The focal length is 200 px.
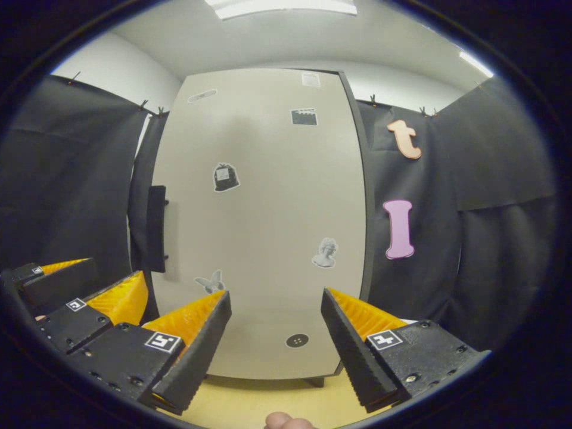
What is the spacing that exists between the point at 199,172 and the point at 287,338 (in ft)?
0.978

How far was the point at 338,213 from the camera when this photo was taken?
0.232 m

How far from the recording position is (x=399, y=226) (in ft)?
2.180

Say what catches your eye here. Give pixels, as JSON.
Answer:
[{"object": "wooden tabletop", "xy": [245, 402]}]

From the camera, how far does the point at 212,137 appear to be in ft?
0.824

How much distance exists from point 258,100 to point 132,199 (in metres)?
0.916

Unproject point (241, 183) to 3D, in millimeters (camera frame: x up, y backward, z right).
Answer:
(46, -241, -58)

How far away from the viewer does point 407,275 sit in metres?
0.602

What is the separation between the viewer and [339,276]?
0.734 feet

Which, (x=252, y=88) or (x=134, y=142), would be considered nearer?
(x=252, y=88)

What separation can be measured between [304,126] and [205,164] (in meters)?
0.156

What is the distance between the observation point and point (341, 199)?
234 mm

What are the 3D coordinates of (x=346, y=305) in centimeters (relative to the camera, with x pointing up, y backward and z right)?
(-7.2, -11.5, 4.4)

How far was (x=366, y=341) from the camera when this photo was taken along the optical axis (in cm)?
6.8

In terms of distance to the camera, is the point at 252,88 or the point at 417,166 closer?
the point at 252,88

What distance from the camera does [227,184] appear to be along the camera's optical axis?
9.52 inches

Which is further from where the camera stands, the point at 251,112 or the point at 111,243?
the point at 111,243

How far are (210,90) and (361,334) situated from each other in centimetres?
43.6
